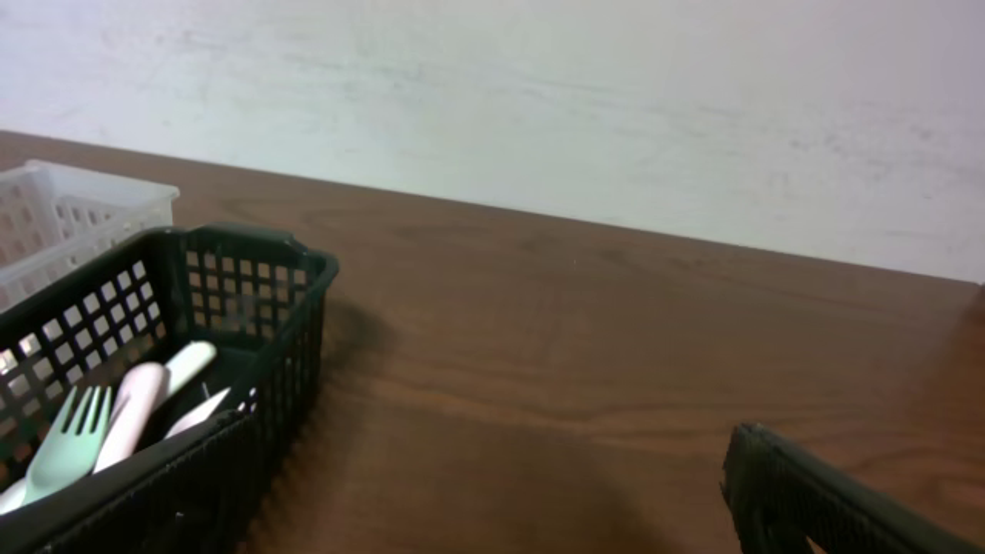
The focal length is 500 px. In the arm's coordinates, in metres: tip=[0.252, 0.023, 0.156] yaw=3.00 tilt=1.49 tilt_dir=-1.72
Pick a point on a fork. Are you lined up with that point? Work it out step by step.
Fork: pixel (63, 462)
Going straight down, the gripper lands: below the image
Offset right in the image ≈ -0.200 m
Offset up in the image ≈ 0.101 m
Image right, in the arm's axes = (cos(yaw), sin(yaw)) = (cos(3.00), sin(3.00)) = (-0.990, 0.141)
Image up, in the arm's axes = (-sin(yaw), cos(yaw)) = (-0.141, -0.990)
Move = offset right · image right + offset up · image up = -0.200 · (-0.990, 0.141) + 0.101 · (-0.141, -0.990) = (0.184, -0.128) m
New position = tip + move = (0.252, 0.023) + (0.184, -0.128) = (0.436, -0.105) m
Length of the move = √(0.184² + (-0.128)²) = 0.224 m
Lined up (within 0.02 m)? 0.224 ≥ 0.02, so no
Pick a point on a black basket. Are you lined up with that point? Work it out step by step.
Black basket: pixel (223, 283)
Going straight down, the gripper lands: below the image
Offset right in the image ≈ -0.167 m
Offset up in the image ≈ 0.215 m
Image right, in the arm's axes = (cos(yaw), sin(yaw)) = (cos(3.00), sin(3.00)) = (-0.990, 0.141)
Image up, in the arm's axes = (-sin(yaw), cos(yaw)) = (-0.141, -0.990)
Move = offset right · image right + offset up · image up = -0.167 · (-0.990, 0.141) + 0.215 · (-0.141, -0.990) = (0.135, -0.236) m
New position = tip + move = (0.252, 0.023) + (0.135, -0.236) = (0.387, -0.213) m
Length of the move = √(0.135² + (-0.236)²) = 0.272 m
Lined up (within 0.02 m)? 0.272 ≥ 0.02, so no
